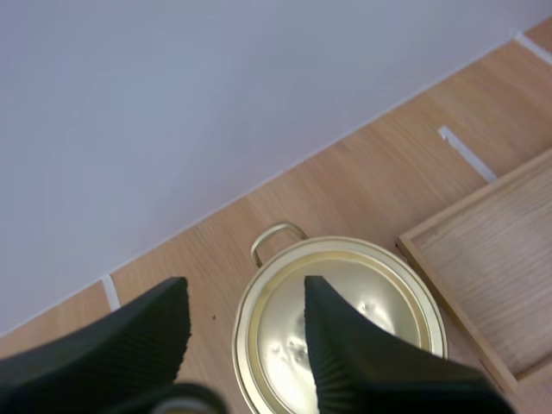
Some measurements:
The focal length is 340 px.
depth separation the spot at column 361, row 374 to the spot at column 534, row 329 (millimetres): 243
depth separation the spot at column 116, row 173 to the spot at column 189, row 175 (millimetres): 51
the spot at column 467, row 157 camera depth (millimetres): 384
the spot at column 228, row 270 depth (from camera) (millimetres): 390
